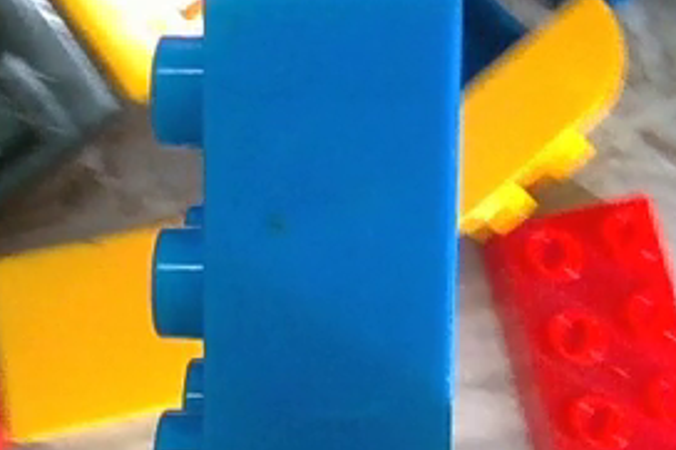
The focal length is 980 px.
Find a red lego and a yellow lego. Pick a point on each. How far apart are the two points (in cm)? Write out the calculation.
Red lego: at (582, 289), depth ≈ 18.8 cm
Yellow lego: at (80, 359), depth ≈ 16.9 cm
Gap across the image ≈ 9.3 cm
Depth gap = 18.8 − 16.9 = 1.9 cm
Straight-line distance = √(gap across the image² + depth gap²) = √(9.3² + 1.9²) = 9.5 cm
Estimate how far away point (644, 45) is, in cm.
21.9
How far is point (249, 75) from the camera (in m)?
0.075
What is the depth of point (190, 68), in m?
0.078
